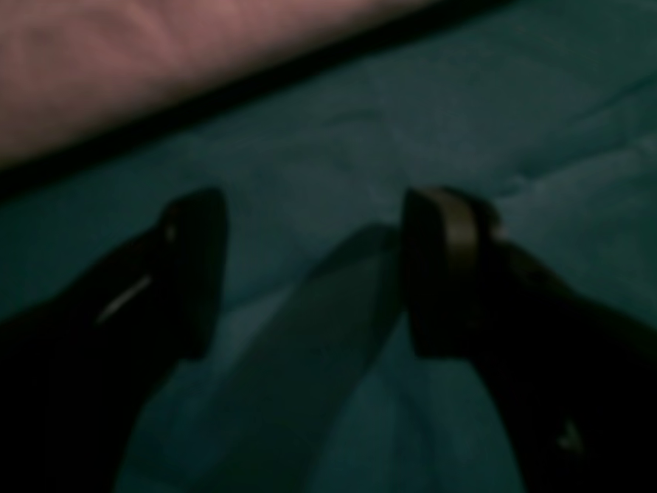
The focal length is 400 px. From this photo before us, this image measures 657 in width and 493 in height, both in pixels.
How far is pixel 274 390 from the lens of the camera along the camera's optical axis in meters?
0.127

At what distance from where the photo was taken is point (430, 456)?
0.133m

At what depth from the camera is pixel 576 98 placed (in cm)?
12.7

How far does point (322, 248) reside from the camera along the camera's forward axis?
0.124m

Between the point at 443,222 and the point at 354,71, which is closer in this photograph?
the point at 443,222

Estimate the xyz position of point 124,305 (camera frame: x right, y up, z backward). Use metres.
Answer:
(-0.035, -0.010, -0.069)

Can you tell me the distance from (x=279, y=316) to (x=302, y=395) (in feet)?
0.087

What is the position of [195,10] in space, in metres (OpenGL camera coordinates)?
(-0.034, 0.061, -0.104)

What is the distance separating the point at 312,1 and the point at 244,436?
0.129 meters

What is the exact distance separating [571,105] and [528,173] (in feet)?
0.083

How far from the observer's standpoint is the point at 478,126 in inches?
4.93

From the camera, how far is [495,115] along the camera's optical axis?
12.5 centimetres

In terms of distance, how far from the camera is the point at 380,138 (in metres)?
0.123

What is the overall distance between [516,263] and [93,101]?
4.32 inches

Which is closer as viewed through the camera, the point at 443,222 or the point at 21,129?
the point at 443,222

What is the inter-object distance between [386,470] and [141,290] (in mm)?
104

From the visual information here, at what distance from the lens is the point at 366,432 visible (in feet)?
0.427

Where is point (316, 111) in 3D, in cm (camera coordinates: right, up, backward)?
(-0.4, 4.1, -12.1)

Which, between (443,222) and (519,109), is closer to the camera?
(443,222)

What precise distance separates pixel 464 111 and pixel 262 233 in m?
0.073

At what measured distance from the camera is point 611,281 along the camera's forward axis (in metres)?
0.132
